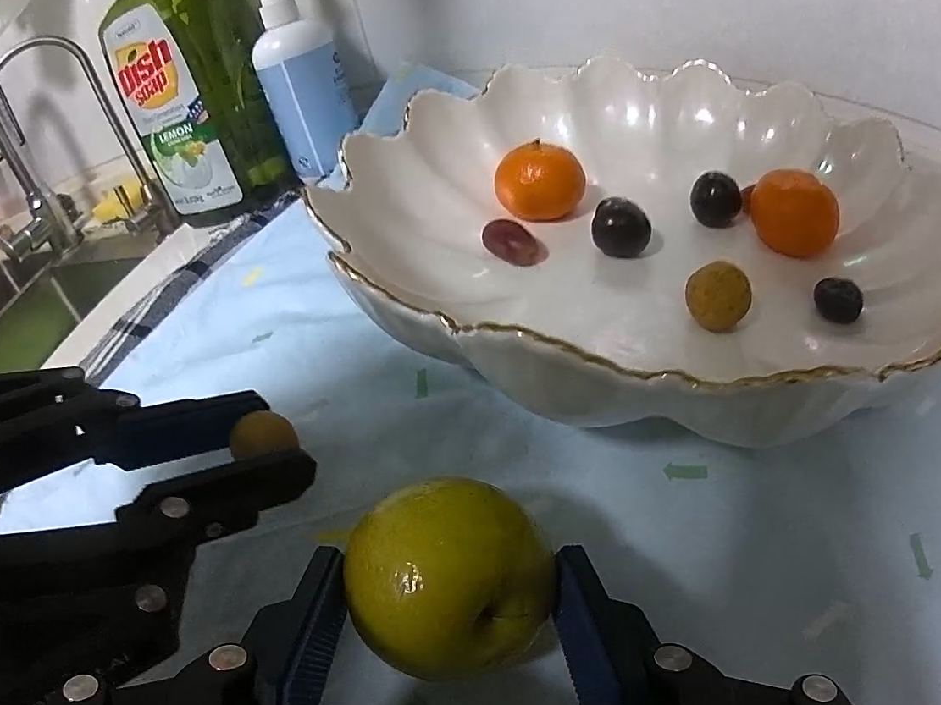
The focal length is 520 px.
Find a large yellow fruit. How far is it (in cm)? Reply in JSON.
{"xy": [448, 576], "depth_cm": 9.5}
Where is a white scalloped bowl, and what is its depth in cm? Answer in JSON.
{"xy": [589, 363], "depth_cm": 10.0}
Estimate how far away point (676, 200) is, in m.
0.245
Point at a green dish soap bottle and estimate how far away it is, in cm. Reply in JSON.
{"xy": [179, 34], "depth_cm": 24.8}
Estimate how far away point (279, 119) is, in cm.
32.5
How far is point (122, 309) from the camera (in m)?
0.323
